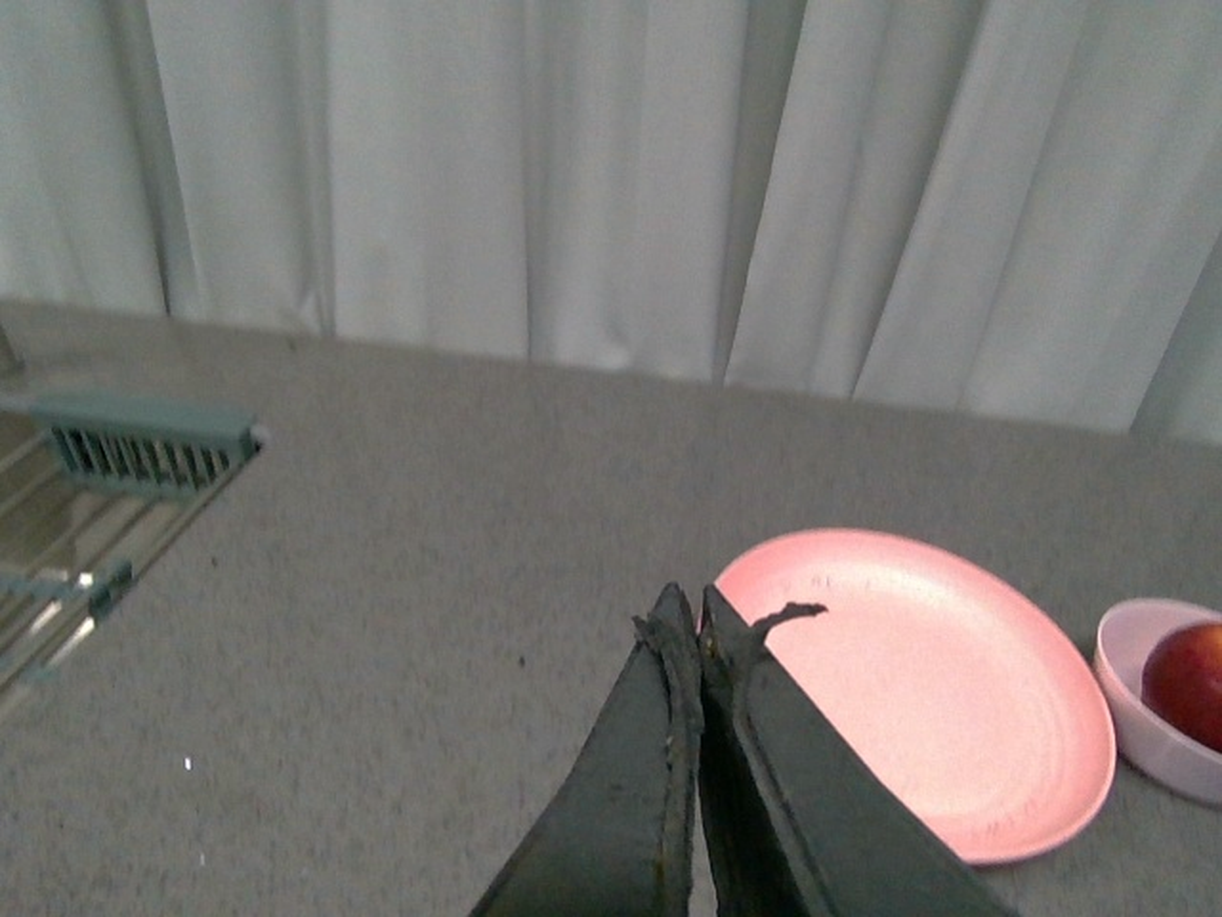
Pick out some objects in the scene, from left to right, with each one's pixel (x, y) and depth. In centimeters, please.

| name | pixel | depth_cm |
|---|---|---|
| green dish rack | [94, 486] | 66.8 |
| pink plate | [965, 700] | 44.2 |
| white curtain | [997, 207] | 62.0 |
| pink bowl | [1127, 635] | 46.1 |
| red apple | [1182, 673] | 40.8 |

